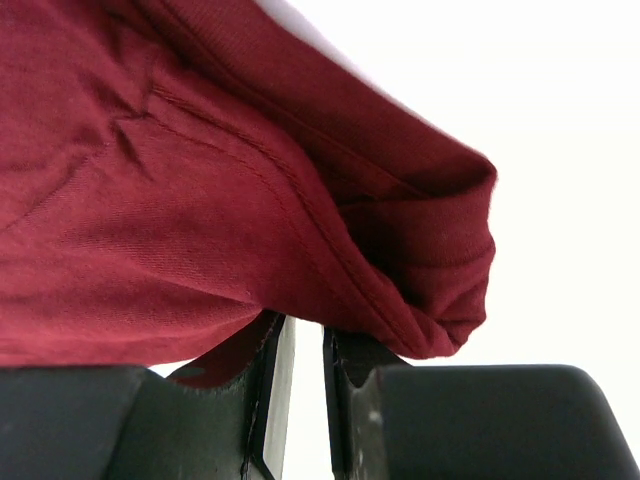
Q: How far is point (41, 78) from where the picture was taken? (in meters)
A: 0.121 meters
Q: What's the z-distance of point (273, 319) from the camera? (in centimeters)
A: 10.9 centimeters
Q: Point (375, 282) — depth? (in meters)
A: 0.127 meters
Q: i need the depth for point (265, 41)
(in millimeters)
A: 104 millimeters
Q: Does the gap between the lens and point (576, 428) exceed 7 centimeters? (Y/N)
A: N
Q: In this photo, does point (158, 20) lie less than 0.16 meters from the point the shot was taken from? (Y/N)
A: Y
